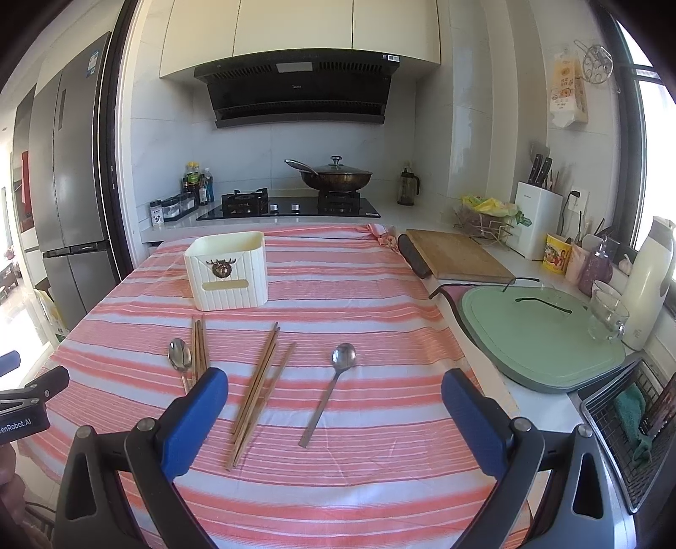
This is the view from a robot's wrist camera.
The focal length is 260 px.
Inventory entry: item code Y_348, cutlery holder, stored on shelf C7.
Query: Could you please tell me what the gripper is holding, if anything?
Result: The grippers in view are open and aren't holding anything.
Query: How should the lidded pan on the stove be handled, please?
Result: Check whether it is hot first, then lift it by its long handle while keeping it level so the lid doesn't slide off.
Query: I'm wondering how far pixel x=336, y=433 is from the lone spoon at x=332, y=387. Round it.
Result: 8 cm
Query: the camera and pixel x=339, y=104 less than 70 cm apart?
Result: no
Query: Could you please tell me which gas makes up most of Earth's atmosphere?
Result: Nitrogen
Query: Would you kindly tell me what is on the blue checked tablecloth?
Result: The tablecloth is actually striped in red-pink and white rather than blue checked, and it has spoons, chopsticks and a white container on it.
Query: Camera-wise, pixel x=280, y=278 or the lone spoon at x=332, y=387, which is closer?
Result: the lone spoon at x=332, y=387
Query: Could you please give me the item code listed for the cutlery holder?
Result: The item code listed for the cutlery holder is Y_348.
